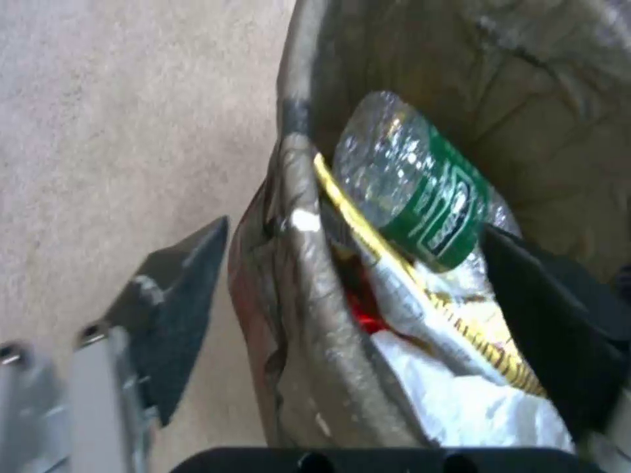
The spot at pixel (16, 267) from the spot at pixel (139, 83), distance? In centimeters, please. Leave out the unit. 18.3
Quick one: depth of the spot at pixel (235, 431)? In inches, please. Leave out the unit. 12.6
